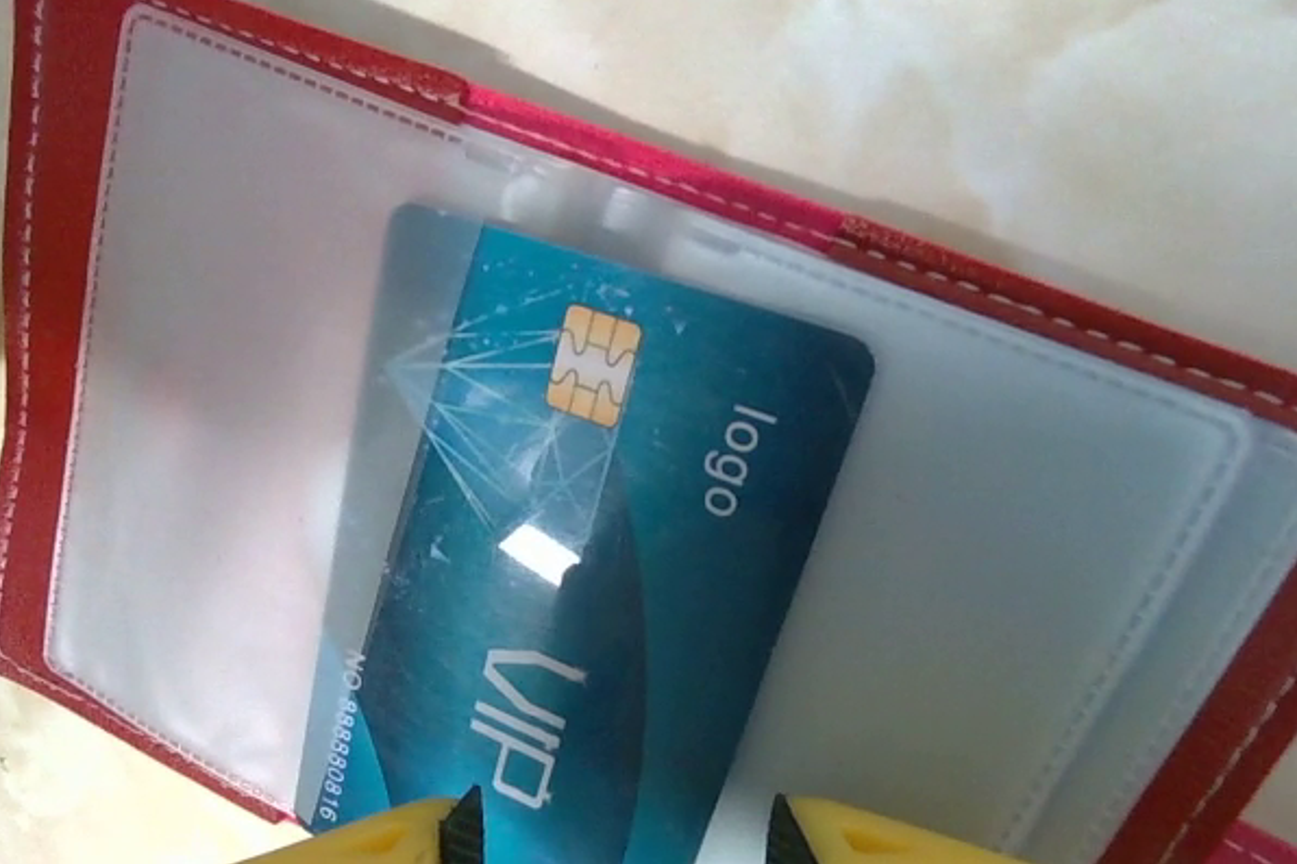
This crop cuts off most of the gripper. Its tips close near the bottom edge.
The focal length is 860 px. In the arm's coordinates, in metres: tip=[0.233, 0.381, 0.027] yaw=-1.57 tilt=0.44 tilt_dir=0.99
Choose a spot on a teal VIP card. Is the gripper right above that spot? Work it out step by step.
Teal VIP card: pixel (577, 616)
Spot straight below the gripper: (662, 783)
Gap right in the image ≈ -0.011 m
Gap up in the image ≈ 0.020 m
Image right, in the arm's axes = (cos(yaw), sin(yaw)) = (cos(-1.57), sin(-1.57)) = (0.001, -1.000)
Image up, in the arm's axes = (-sin(yaw), cos(yaw)) = (1.000, 0.001)
Move = gap right · image right + gap up · image up = -0.011 · (0.001, -1.000) + 0.020 · (1.000, 0.001) = (0.020, 0.011) m
Goal = tip + move = (0.233, 0.381) + (0.020, 0.011) = (0.253, 0.392) m
Distance to move = √(0.020² + 0.011²) = 0.023 m
Lined up (within 0.02 m)? 0.023 ≥ 0.02, so no
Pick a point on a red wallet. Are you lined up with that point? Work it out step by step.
Red wallet: pixel (59, 247)
Spot straight below the gripper: (662, 783)
Gap right in the image ≈ -0.092 m
Gap up in the image ≈ 0.066 m
Image right, in the arm's axes = (cos(yaw), sin(yaw)) = (cos(-1.57), sin(-1.57)) = (0.001, -1.000)
Image up, in the arm's axes = (-sin(yaw), cos(yaw)) = (1.000, 0.001)
Move = gap right · image right + gap up · image up = -0.092 · (0.001, -1.000) + 0.066 · (1.000, 0.001) = (0.066, 0.092) m
Goal = tip + move = (0.233, 0.381) + (0.066, 0.092) = (0.299, 0.473) m
Distance to move = √(0.066² + 0.092²) = 0.113 m
Lined up (within 0.02 m)? 0.113 ≥ 0.02, so no
